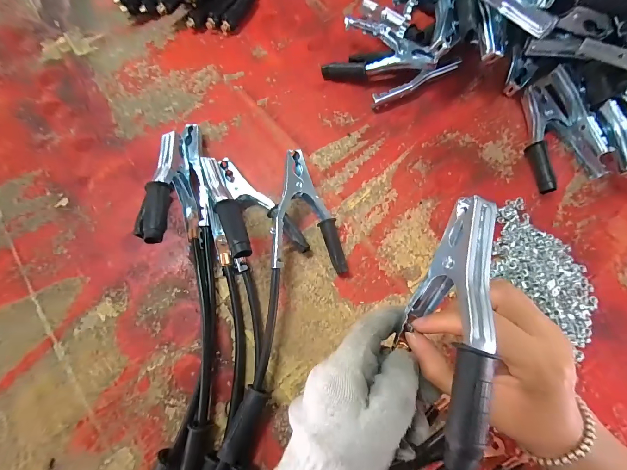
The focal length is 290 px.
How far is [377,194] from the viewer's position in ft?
1.168

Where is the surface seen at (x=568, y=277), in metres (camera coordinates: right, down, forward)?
(0.270, 0.045, 0.310)

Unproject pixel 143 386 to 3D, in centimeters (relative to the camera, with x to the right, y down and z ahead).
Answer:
(-17.4, 15.4, 29.8)

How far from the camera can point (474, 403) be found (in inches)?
5.95

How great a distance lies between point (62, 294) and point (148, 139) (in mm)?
213

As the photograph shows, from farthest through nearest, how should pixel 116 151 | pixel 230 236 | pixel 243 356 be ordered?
1. pixel 116 151
2. pixel 243 356
3. pixel 230 236

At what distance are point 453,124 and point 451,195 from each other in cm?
10.6

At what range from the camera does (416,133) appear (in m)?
0.382

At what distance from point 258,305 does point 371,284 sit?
0.125 meters

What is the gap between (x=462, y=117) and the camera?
0.388 m

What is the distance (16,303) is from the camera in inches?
12.91

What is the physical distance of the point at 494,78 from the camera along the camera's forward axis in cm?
40.7

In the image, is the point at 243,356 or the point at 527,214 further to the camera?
the point at 527,214

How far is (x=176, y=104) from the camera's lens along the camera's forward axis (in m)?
0.409

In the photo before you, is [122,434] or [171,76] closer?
[122,434]

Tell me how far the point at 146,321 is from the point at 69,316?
0.292 ft

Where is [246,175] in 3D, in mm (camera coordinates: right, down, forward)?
(-83, -75, 366)

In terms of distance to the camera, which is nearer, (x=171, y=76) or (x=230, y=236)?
(x=230, y=236)

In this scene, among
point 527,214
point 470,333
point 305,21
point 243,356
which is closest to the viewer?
point 470,333

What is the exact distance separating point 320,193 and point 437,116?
19.4cm

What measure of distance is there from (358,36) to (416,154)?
0.211m

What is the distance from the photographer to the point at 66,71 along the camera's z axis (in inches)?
17.03

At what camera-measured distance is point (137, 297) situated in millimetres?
325
